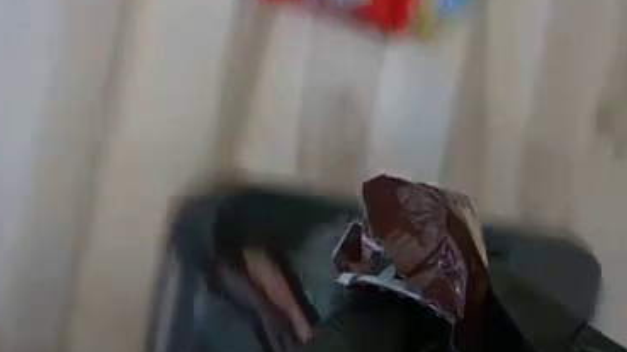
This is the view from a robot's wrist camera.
Q1. Quick one: the dark brown candy at (418, 244) or the dark grey bucket at (223, 278), which is farther out from the camera?
1: the dark grey bucket 2: the dark brown candy
A1. 1

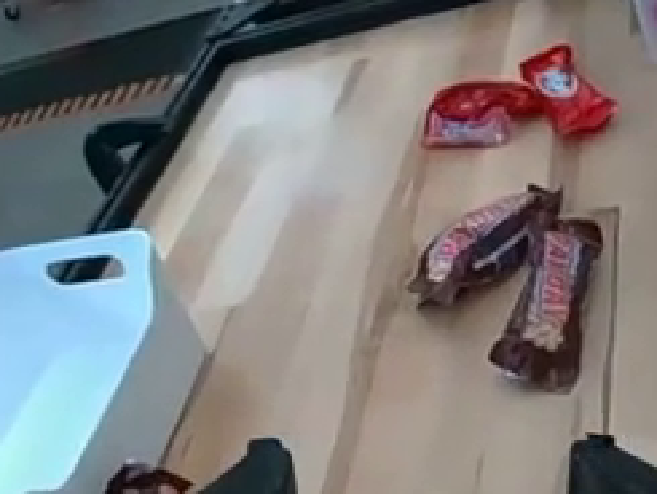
Q2. Quick one: the spot at (336, 143) or the spot at (164, 449), which is farther out from the camera?
1: the spot at (336, 143) 2: the spot at (164, 449)
A2. 1

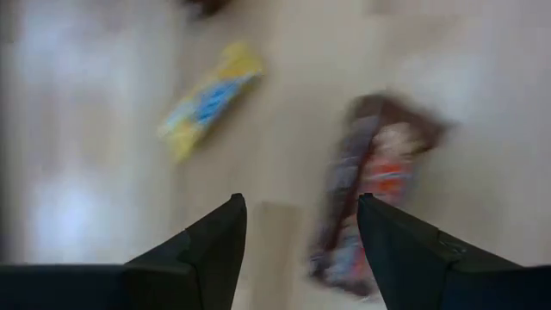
Q3. Quick one: the spot at (293, 232) or the spot at (476, 85), which is farther out from the camera?
1: the spot at (293, 232) 2: the spot at (476, 85)
A3. 1

